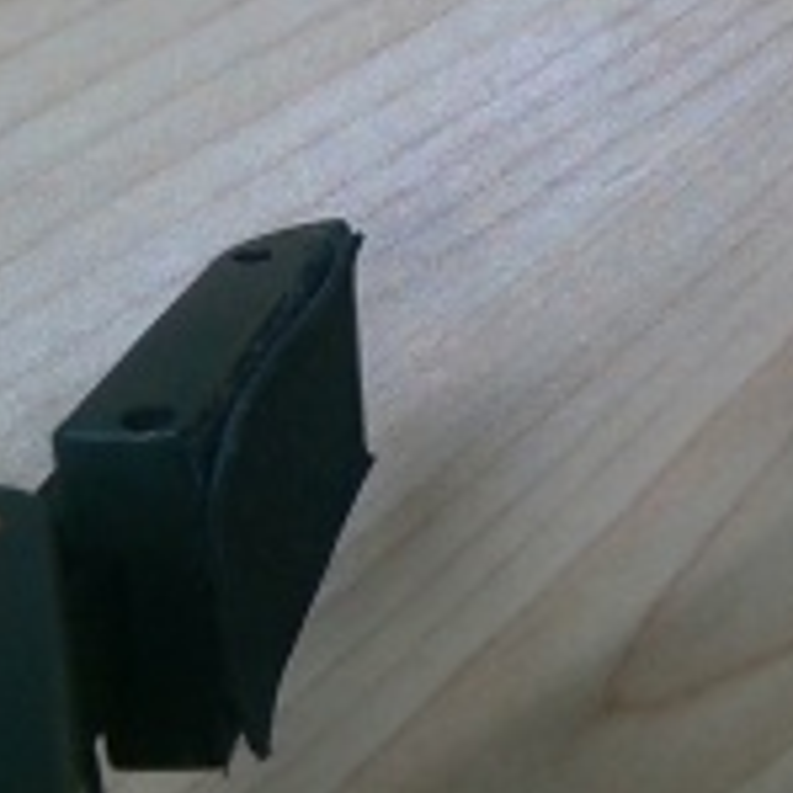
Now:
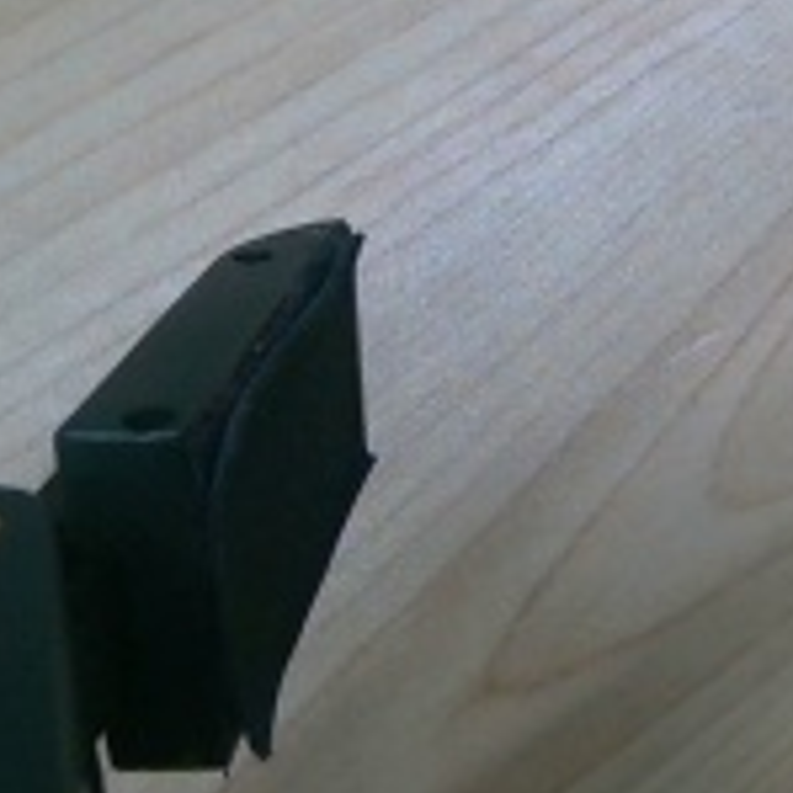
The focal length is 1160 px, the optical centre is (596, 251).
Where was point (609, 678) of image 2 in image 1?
[741, 698]
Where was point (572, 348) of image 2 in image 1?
[698, 335]
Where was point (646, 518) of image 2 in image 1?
[780, 524]
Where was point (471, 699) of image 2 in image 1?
[591, 717]
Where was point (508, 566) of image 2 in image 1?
[630, 572]
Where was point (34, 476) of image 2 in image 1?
hidden
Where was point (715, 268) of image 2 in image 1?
out of view
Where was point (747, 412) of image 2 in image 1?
out of view
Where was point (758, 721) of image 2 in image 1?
out of view
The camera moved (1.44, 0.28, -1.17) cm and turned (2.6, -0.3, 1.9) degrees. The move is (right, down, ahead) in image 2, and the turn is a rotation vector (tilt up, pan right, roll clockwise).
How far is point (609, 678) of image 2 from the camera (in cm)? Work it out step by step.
In image 1: (741, 698)
Lens distortion: small
Corrected for the turn = (741, 698) rotated by (-2.6, 0.3, -1.9) degrees = (766, 755)
Shift in x = 766 − 609 = 157 px
Pixels from centre = 766 − 596 = 170 px
Depth = (focal length × move right − pixels from centre × move ahead) / shift = (1160 × 1.44 − 170 × (-1.17)) / 157 = (1670.4 − (-198.9)) / 157 = 1869.3 / 157 = 11.9 cm
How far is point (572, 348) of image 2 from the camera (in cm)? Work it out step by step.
In image 1: (698, 335)
Lens distortion: small
Corrected for the turn = (698, 335) rotated by (-2.6, 0.3, -1.9) degrees = (708, 385)
Shift in x = 708 − 572 = 136 px
Pixels from centre = 708 − 596 = 112 px
Depth = (focal length × move right − pixels from centre × move ahead) / shift = (1160 × 1.44 − 112 × (-1.17)) / 136 = (1670.4 − (-131.04)) / 136 = 1801.44 / 136 = 13.2 cm
